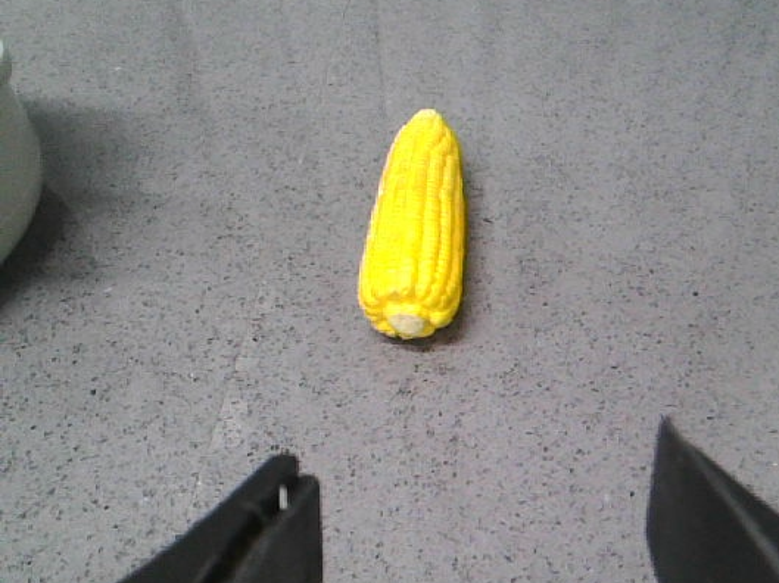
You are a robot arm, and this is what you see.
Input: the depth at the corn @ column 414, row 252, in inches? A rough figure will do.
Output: I'd estimate 14 in.
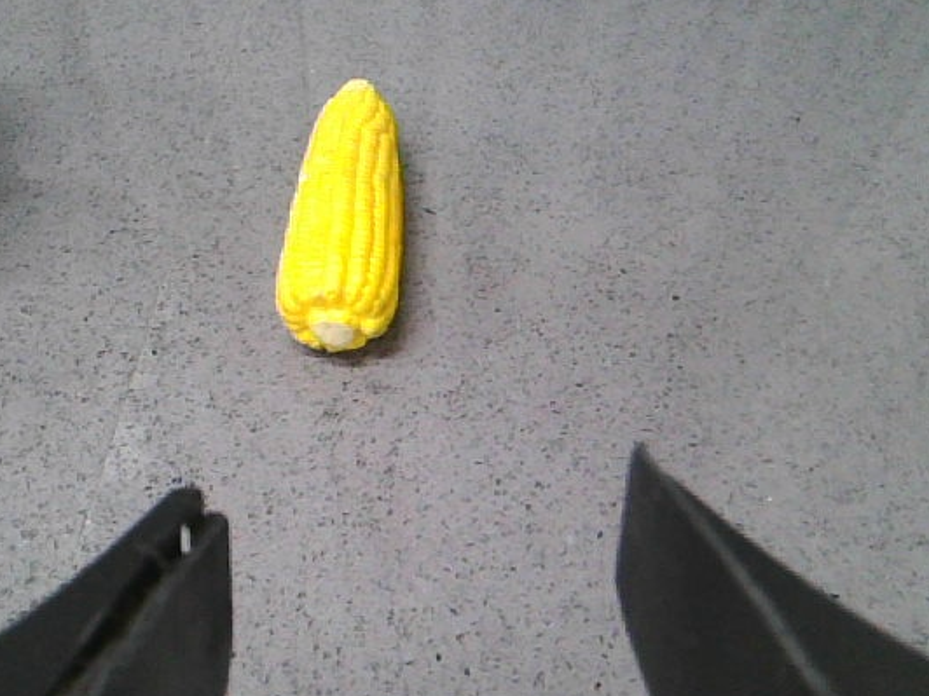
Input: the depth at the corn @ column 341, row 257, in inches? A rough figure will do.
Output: I'd estimate 14 in.
